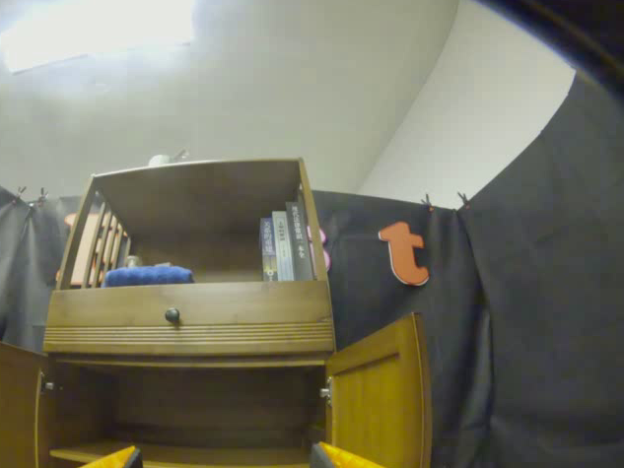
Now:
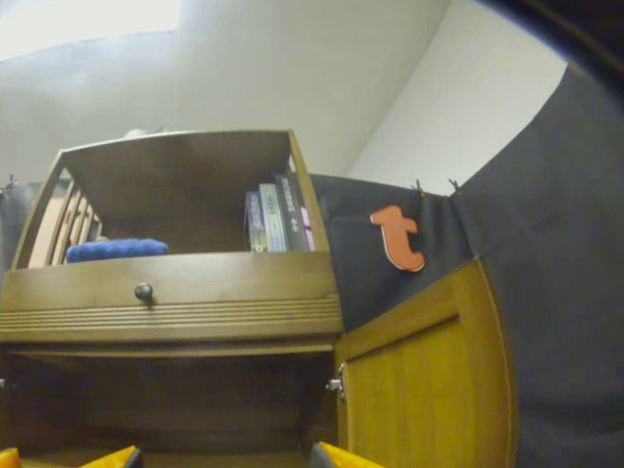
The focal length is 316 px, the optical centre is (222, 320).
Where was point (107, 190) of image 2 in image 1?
[136, 212]
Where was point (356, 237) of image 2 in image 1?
[363, 254]
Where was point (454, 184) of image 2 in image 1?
[463, 198]
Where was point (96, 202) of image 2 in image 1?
[125, 221]
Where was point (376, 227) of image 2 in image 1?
[383, 243]
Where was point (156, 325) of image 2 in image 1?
[181, 342]
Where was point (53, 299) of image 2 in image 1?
[95, 317]
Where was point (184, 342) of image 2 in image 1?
[205, 356]
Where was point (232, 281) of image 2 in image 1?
[244, 306]
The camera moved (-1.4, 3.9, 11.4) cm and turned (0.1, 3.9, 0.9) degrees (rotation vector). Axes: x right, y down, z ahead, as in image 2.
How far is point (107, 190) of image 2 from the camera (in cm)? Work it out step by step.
In image 1: (136, 212)
Lens distortion: too large to triangulate
Estimated depth ≈ 83.9 cm
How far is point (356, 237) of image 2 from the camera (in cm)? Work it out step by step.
In image 1: (363, 254)
Lens distortion: too large to triangulate
Estimated depth ≈ 99.7 cm
